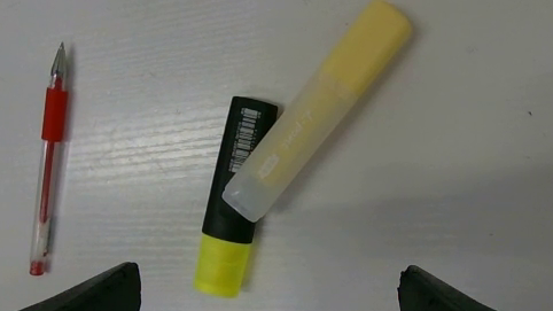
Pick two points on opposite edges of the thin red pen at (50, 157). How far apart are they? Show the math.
Actual span ≈ 13.8 cm
Edges: (38, 275), (62, 42)
Span in pixels = sqrt((62 - 38)^2 + (275 - 42)^2) = 234 px
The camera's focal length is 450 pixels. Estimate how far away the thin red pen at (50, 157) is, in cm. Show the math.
Distance from the camera = focal length * actual span / span in pixels = 450 * 13.8 / 234 = 26.5 cm
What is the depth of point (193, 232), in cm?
25.4
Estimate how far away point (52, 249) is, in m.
0.275
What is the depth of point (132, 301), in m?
0.143
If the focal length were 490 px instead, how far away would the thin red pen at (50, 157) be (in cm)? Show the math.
Distance from the camera = focal length * actual span / span in pixels = 490 * 13.8 / 234 = 28.9 cm
